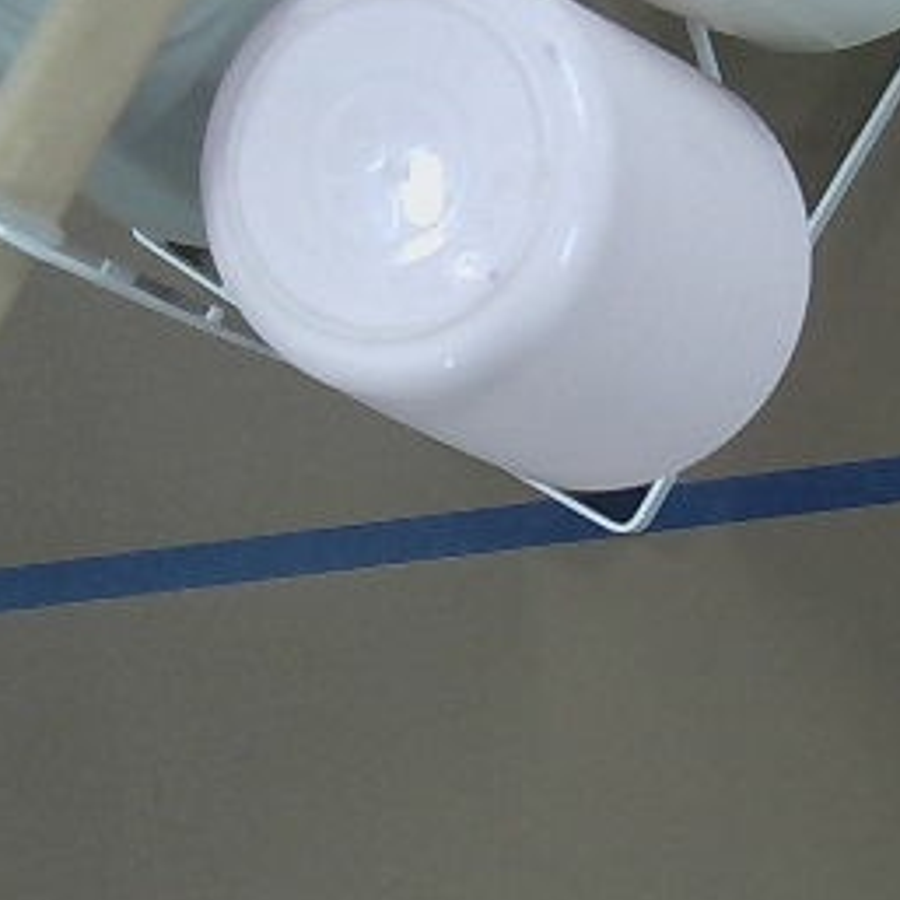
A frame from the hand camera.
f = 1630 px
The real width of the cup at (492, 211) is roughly 2 inches.
